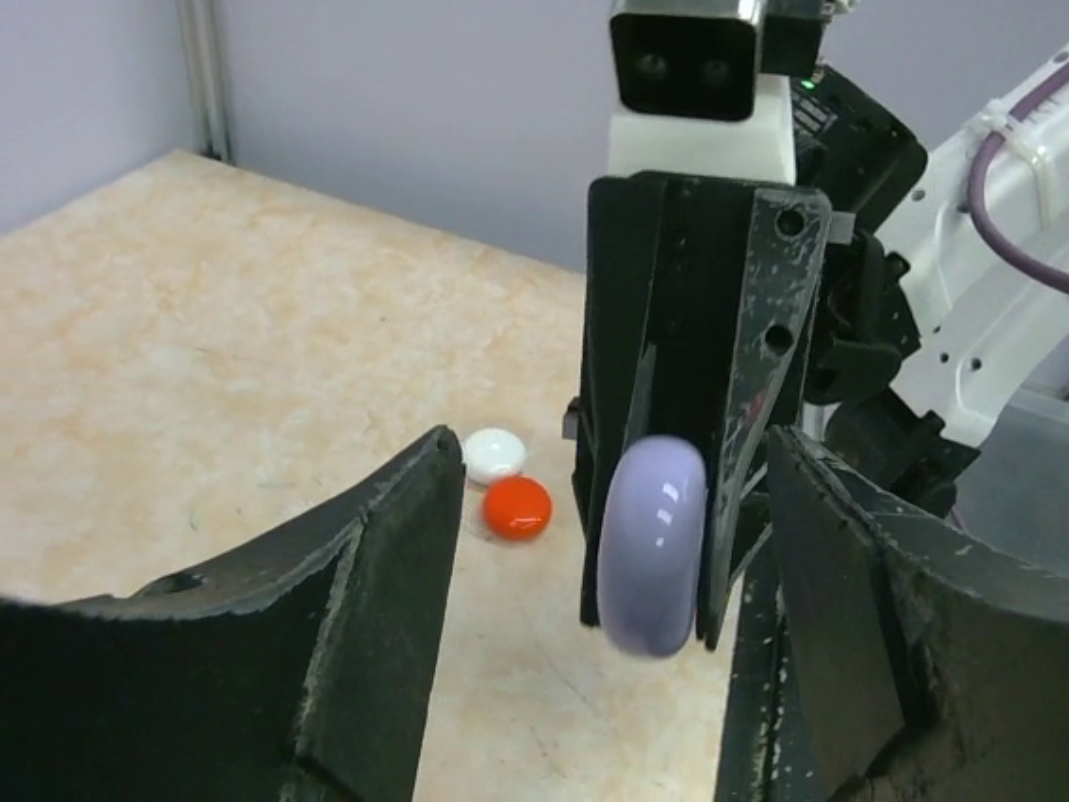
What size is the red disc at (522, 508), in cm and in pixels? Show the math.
Real span ≈ 4.7 cm
Endpoints: (483, 508), (551, 508)
Span in pixels = 551 - 483 = 68 px
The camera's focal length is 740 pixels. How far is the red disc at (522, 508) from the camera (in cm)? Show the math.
Distance from the camera = focal length × real span / span in pixels = 740 × 4.7 / 68 = 51.1 cm
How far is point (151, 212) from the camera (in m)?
0.728
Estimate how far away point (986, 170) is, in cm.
34.3
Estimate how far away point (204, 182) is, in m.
0.790
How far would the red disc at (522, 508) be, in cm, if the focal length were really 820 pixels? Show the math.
Distance from the camera = focal length × real span / span in pixels = 820 × 4.7 / 68 = 56.7 cm
